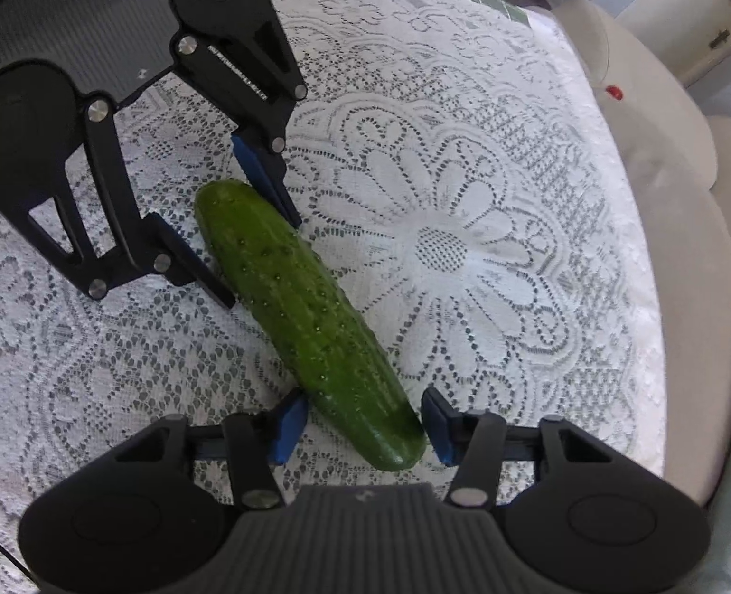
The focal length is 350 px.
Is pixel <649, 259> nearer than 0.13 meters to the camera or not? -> No.
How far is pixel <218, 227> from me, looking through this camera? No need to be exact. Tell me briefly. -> It's about 0.14 meters away.
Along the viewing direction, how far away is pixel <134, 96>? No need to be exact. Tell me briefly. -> Pixel <134, 96> sits about 0.09 meters away.
